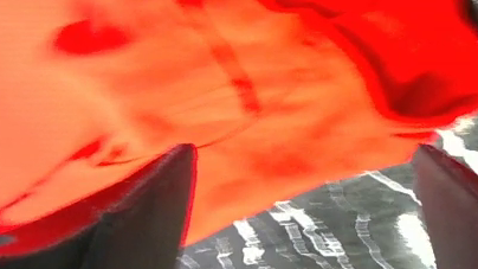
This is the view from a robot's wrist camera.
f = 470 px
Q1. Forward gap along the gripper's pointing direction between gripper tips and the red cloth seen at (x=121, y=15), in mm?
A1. 104 millimetres

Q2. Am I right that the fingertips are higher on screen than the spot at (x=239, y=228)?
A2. yep

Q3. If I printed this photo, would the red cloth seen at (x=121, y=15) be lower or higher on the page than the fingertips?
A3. higher

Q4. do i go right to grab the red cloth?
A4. nope

